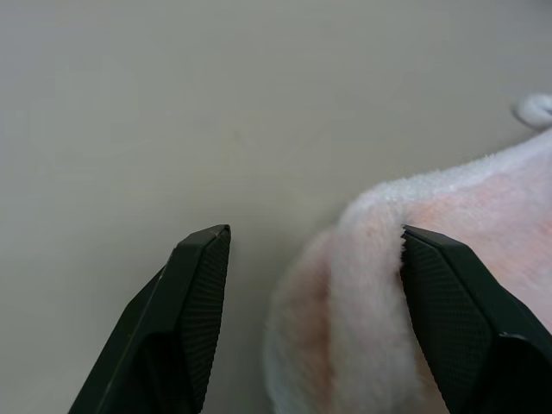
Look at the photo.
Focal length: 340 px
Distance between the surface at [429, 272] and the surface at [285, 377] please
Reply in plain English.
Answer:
About 4.0cm apart.
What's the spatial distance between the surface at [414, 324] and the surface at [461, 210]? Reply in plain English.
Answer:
Roughly 4.8cm in a straight line.
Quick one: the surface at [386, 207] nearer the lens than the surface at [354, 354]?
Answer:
no
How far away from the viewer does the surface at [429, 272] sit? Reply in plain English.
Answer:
Looks like 7.5cm.
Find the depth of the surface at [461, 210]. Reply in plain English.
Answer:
The depth is 10.6cm.
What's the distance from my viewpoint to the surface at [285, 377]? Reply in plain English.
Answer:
It's roughly 7.8cm from the lens.
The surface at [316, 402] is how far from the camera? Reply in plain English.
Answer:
Approximately 7.4cm.
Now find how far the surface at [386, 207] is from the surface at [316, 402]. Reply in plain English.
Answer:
~5.3cm
